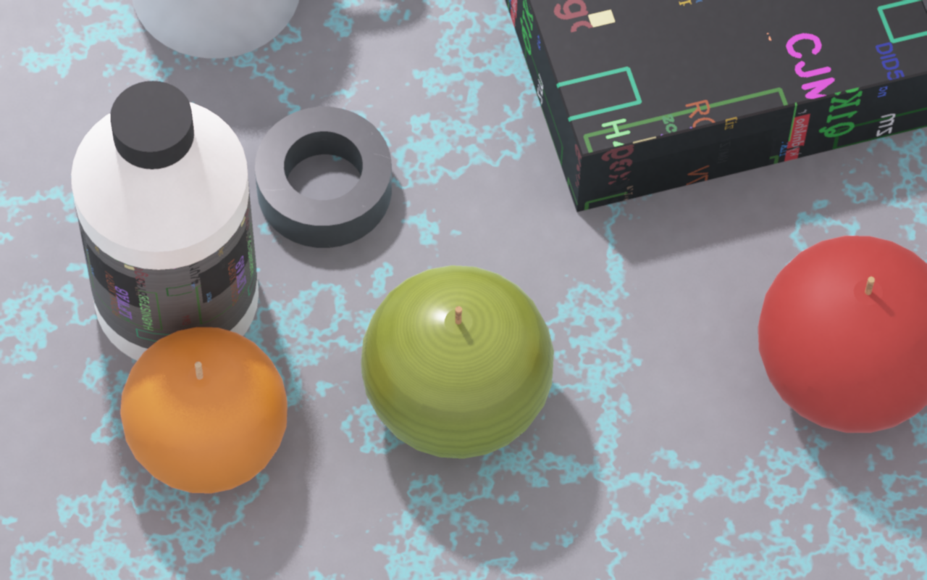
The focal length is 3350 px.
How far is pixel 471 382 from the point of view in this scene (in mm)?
1259

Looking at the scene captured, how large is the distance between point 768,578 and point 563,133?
200 millimetres

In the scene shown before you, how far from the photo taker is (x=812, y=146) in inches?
53.94

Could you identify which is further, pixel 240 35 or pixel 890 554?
pixel 240 35

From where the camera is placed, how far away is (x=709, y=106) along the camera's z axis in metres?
1.333

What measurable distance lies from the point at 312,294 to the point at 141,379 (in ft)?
0.335

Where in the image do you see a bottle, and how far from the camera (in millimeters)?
(165, 219), 1236 millimeters

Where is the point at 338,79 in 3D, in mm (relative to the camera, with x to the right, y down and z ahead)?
(-52, -87, 1392)

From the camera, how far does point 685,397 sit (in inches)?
52.21

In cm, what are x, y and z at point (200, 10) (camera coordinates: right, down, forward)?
(-10.7, -11.4, 136.3)

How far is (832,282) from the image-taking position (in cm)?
127.3

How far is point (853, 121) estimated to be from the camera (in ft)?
4.465

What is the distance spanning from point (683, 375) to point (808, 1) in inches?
6.37

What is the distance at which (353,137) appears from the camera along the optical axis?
1357mm

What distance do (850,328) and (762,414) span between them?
0.242 ft

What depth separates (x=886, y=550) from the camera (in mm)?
1297
